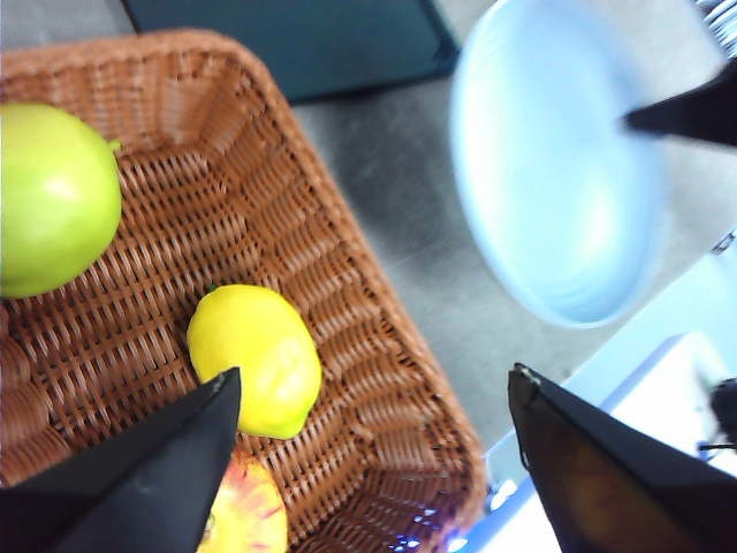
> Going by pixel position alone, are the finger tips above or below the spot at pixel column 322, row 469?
above
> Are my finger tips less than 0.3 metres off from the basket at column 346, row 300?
yes
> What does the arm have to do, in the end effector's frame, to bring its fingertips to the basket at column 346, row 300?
0.018 metres left / 0.043 metres down / 0.156 metres forward
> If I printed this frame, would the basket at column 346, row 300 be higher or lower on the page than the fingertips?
higher
